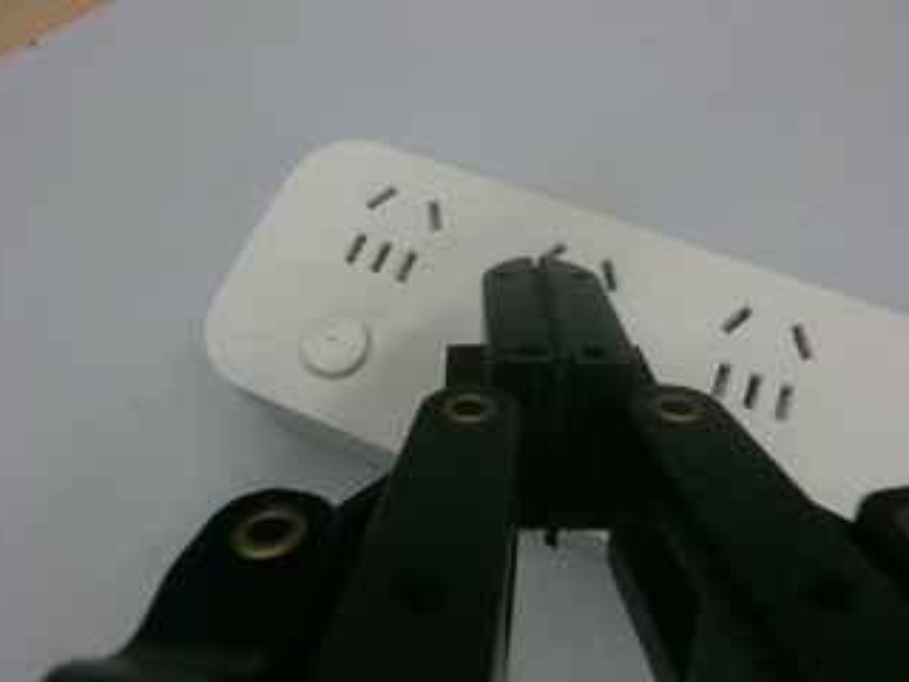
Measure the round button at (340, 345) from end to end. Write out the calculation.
True span ~ 1.5 cm
Opposite edges: (299, 345), (367, 345)
Apparent span = 367 - 299 = 68 px
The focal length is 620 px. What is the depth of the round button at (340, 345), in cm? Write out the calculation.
Distance = focal length * true span / apparent span = 620 * 1.5 / 68 = 13.7 cm
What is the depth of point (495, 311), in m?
0.097
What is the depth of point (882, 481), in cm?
11.8
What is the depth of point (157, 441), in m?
0.158
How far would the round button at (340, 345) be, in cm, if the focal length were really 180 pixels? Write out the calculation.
Distance = focal length * true span / apparent span = 180 * 1.5 / 68 = 4.0 cm
